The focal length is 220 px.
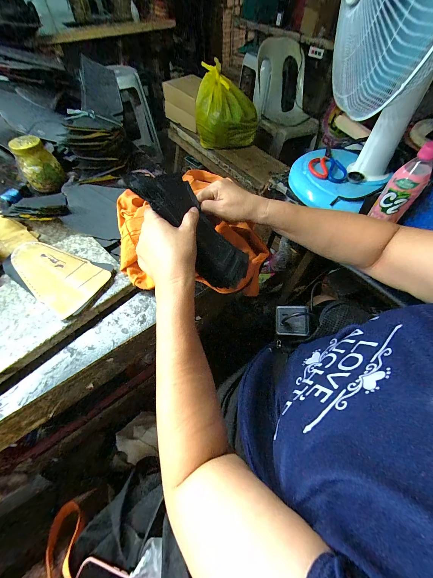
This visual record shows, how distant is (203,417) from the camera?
23.4 centimetres

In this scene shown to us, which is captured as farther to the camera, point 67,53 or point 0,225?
point 67,53

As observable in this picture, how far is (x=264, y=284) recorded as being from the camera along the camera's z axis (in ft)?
3.771

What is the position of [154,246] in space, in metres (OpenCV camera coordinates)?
(-0.076, -0.052, 0.272)

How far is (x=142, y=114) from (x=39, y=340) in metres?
2.138

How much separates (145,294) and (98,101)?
569 mm

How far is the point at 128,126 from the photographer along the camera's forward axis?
1.875 m

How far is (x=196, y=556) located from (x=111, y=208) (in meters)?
0.486

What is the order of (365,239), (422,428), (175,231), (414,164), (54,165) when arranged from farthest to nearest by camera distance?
(54,165) → (414,164) → (365,239) → (175,231) → (422,428)

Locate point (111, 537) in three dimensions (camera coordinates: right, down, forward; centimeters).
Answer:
(-15.3, 36.1, 32.2)

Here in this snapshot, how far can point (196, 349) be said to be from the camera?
0.856ft

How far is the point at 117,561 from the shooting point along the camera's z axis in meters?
0.308

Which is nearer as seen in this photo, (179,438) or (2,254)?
(179,438)

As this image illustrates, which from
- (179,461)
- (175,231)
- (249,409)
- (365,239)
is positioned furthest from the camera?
(249,409)

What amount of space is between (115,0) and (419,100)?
2408 millimetres

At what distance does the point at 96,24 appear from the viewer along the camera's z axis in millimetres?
1784

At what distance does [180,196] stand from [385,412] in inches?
12.88

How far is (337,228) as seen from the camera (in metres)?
0.345

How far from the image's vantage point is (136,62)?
1.892 m

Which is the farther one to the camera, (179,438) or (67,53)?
(67,53)

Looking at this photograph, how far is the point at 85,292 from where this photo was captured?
1.090 ft

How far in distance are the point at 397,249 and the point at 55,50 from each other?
2.307 m

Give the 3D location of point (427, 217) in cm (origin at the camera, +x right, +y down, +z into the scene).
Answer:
(43.0, -14.4, 45.0)
